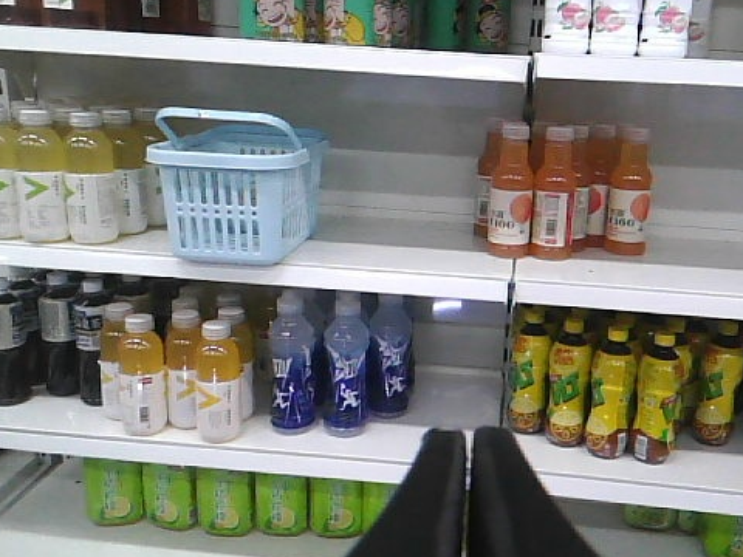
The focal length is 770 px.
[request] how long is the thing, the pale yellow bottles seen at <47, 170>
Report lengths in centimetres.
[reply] around 18.3 cm
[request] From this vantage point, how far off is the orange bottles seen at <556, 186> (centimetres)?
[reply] The orange bottles seen at <556, 186> sits about 112.4 cm away.
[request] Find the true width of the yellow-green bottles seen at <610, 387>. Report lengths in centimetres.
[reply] I'd put it at 6.2 cm.
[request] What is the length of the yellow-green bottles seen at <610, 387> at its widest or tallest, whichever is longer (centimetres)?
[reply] Roughly 21.1 cm at its longest.
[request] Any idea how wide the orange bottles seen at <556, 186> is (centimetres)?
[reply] Best guess: 5.9 cm.
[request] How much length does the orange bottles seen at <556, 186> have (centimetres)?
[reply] Roughly 19.6 cm at its longest.
